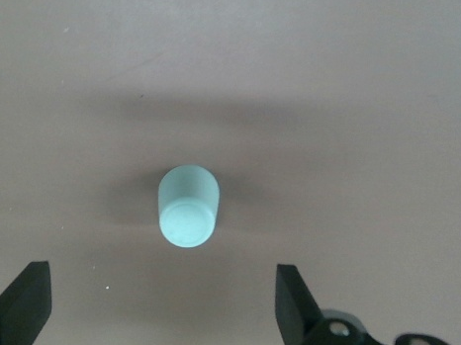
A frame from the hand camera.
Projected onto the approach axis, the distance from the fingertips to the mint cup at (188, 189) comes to 23.5 cm.
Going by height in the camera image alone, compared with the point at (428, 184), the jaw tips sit lower.
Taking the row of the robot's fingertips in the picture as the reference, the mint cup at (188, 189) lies above it.
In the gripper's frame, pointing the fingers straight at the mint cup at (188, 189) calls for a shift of 0.9 cm right and 2.5 cm down.
